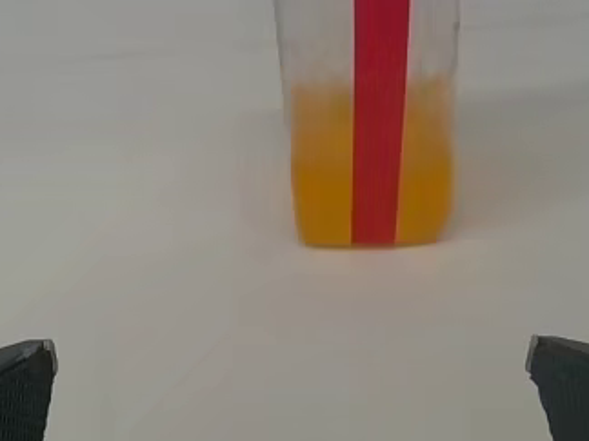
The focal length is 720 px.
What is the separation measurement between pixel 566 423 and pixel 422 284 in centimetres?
8.1

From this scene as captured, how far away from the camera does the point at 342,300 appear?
17.1 centimetres

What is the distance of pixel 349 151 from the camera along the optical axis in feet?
0.604

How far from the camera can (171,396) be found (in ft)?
0.476

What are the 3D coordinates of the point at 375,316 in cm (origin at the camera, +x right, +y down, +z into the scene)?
(1.8, 2.2, 16.5)

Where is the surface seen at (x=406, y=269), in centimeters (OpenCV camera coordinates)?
(2.7, 1.2, 17.9)

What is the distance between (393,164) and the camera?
18.5 cm

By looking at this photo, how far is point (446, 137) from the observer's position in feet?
0.619

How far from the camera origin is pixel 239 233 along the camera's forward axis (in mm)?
195

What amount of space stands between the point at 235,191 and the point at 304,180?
28mm

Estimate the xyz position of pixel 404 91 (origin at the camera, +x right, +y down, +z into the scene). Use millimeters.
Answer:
(26, -30, 177)

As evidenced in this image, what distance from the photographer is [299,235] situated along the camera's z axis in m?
0.193

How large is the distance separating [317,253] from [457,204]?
0.042m

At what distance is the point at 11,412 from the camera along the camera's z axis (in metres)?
0.081

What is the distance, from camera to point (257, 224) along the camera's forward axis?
0.198 meters
